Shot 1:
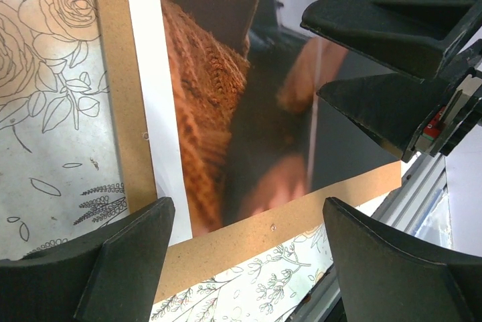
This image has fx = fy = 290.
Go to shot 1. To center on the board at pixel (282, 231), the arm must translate right.
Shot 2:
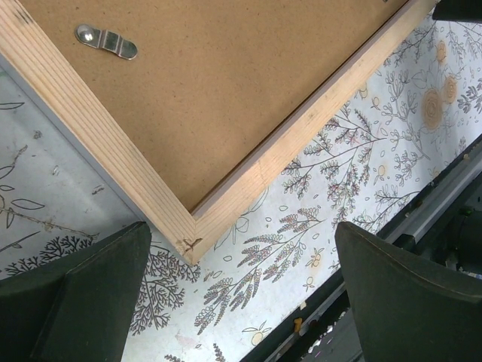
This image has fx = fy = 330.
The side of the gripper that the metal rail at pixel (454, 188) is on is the right.
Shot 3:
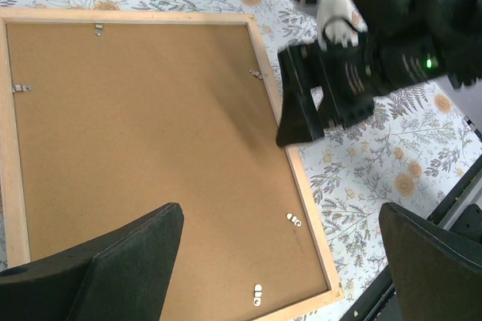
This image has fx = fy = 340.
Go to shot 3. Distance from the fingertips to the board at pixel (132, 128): thirty-four centimetres.
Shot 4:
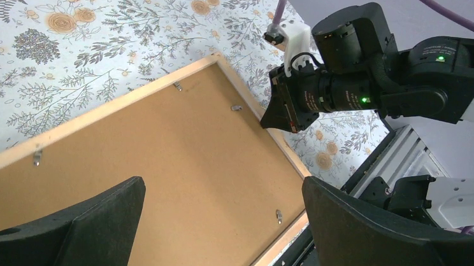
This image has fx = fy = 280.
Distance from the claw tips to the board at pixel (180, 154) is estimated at thirty centimetres.
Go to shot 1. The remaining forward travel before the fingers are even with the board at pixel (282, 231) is two centimetres.
